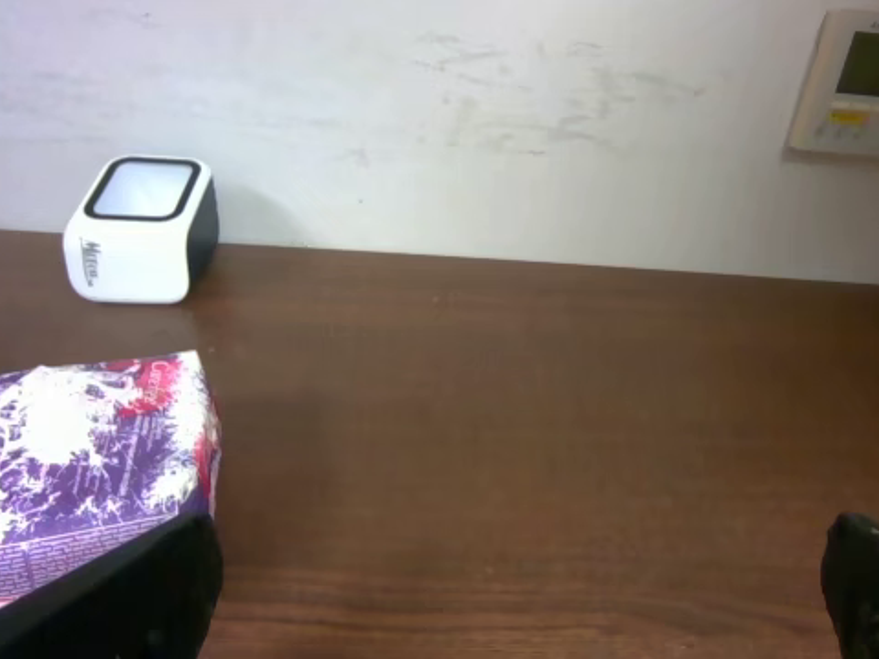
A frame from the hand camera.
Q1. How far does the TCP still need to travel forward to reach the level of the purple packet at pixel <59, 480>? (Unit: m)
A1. 0.118 meters.

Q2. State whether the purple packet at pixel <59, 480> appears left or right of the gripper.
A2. Left.

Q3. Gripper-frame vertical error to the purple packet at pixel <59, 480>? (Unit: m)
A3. Down 0.085 meters.

